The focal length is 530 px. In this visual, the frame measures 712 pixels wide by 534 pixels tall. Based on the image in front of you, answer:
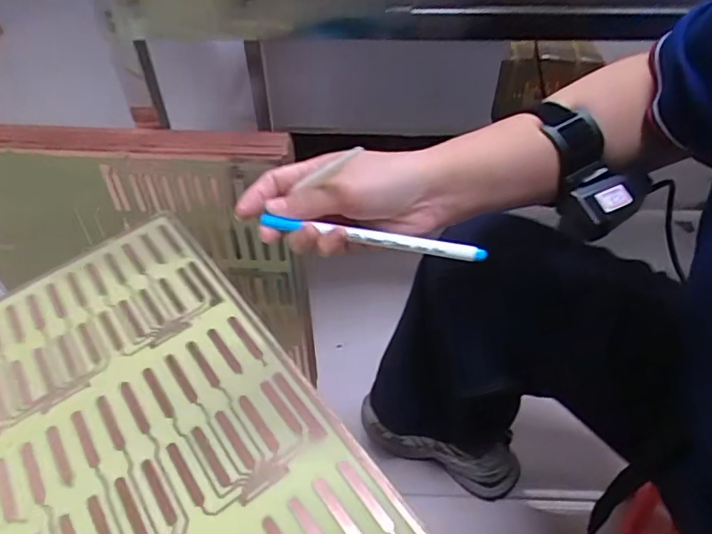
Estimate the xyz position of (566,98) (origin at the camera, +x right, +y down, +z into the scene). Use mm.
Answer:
(157, -125, 393)

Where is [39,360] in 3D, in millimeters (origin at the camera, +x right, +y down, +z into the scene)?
(-262, 77, 437)

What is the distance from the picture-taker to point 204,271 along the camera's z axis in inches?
19.17

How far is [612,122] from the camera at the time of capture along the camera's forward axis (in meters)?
0.376

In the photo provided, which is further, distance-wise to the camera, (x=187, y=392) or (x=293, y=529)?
(x=187, y=392)

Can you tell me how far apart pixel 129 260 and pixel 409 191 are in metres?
0.305

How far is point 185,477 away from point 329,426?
0.101 m

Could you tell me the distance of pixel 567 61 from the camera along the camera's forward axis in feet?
4.752

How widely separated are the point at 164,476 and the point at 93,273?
0.760ft

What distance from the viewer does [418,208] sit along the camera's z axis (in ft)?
1.167

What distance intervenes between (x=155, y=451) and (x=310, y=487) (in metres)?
0.115

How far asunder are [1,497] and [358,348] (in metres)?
0.704

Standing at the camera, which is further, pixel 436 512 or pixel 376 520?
pixel 436 512

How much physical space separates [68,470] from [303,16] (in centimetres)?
47.3

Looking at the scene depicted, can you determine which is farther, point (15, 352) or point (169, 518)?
point (15, 352)

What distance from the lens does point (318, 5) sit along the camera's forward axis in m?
0.548

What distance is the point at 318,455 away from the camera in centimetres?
35.6

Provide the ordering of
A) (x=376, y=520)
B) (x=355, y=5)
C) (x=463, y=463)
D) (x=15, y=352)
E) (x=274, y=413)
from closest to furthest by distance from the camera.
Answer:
(x=376, y=520) → (x=274, y=413) → (x=15, y=352) → (x=355, y=5) → (x=463, y=463)

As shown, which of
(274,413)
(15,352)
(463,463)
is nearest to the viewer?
(274,413)

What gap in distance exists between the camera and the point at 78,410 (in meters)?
0.401

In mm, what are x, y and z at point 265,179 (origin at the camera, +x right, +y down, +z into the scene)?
(-64, -62, 377)

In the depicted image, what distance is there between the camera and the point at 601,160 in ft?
1.240

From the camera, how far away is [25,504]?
13.87 inches
